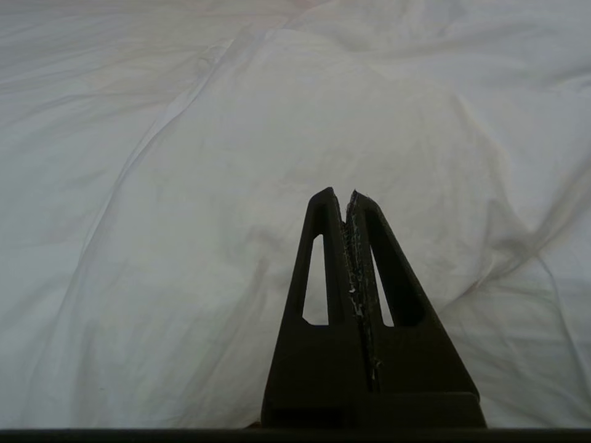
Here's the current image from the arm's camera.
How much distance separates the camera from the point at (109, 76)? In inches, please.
23.3in

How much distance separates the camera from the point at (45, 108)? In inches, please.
19.1in

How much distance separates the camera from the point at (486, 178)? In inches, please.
11.0in

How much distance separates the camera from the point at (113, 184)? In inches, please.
14.8in

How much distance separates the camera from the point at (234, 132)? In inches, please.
11.6in

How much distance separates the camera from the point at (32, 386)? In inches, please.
11.7in

